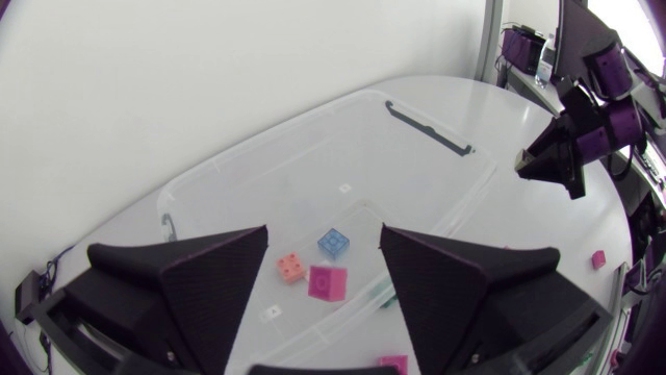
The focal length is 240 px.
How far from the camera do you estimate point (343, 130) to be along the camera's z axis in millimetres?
299

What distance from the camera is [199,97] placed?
42.1cm

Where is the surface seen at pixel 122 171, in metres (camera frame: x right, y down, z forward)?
(-0.435, 0.003, 0.374)

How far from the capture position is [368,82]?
702 millimetres

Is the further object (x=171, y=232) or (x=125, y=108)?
(x=125, y=108)

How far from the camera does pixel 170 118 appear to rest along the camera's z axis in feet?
1.316

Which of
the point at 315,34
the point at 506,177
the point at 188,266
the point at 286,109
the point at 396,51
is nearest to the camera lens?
the point at 188,266

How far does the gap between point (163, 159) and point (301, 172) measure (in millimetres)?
352

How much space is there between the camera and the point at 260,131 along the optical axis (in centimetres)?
56.5

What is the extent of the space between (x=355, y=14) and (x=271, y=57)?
0.872 ft

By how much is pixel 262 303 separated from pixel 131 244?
0.312 m

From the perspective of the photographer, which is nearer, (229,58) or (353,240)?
(353,240)

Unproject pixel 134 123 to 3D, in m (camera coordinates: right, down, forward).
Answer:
(-0.374, -0.092, 0.352)

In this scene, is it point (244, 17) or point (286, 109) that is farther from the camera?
point (286, 109)

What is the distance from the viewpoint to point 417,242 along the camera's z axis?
0.073 meters

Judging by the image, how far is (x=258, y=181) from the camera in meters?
0.269

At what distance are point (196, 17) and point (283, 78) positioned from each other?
0.832ft

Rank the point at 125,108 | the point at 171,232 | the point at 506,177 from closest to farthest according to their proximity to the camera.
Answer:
the point at 171,232 < the point at 125,108 < the point at 506,177

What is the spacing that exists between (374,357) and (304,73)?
22.84 inches

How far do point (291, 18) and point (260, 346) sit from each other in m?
0.596

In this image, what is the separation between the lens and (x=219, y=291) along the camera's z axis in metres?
0.061

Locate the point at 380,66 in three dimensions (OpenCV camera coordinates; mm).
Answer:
(183, -332, 690)

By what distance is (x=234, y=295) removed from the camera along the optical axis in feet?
0.231
